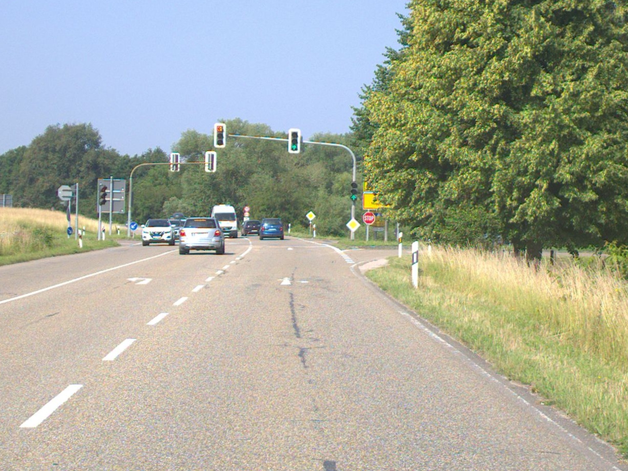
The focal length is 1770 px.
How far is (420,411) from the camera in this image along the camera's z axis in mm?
14062

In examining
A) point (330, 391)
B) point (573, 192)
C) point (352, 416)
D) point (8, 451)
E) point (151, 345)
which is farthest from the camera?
point (573, 192)

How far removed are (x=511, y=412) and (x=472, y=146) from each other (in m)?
36.5

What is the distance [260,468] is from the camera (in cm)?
1073

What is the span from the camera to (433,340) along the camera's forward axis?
21.4 m

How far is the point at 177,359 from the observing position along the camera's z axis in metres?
18.7

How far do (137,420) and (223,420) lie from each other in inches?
25.3

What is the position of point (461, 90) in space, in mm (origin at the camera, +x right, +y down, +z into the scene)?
(4280, -4186, 51369)

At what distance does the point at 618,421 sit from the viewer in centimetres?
1296

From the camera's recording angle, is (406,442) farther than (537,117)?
No

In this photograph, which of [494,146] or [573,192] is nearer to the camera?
[494,146]

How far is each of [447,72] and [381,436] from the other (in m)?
40.7

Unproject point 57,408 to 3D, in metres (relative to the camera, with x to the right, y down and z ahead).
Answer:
(-2.00, 1.33, 13.77)

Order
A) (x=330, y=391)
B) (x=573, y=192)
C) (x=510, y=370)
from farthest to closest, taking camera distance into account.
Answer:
(x=573, y=192) > (x=510, y=370) > (x=330, y=391)

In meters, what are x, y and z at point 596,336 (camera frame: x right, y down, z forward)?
(3.74, 1.34, 23.55)

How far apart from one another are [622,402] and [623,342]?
7809 mm

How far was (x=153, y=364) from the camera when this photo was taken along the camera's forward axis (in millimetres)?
17830

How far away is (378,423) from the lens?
13.1m

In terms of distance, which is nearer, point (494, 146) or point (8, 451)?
point (8, 451)

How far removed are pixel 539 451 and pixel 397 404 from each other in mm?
2993

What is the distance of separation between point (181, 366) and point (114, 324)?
21.1ft

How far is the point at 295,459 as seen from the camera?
1115 cm

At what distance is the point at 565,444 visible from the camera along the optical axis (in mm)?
12024
